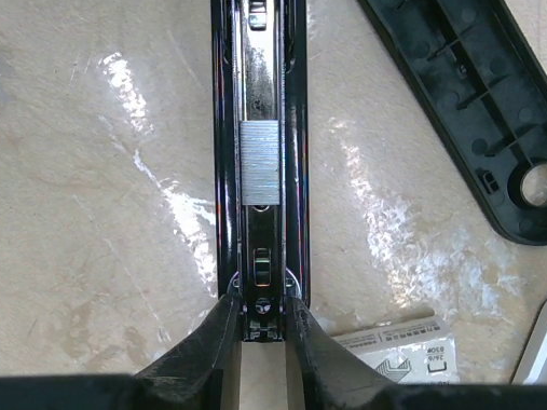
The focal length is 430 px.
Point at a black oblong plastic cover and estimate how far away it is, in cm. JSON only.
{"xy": [460, 49], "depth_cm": 14.9}
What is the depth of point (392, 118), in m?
0.158
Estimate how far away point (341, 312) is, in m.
0.176
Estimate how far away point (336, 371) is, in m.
0.081
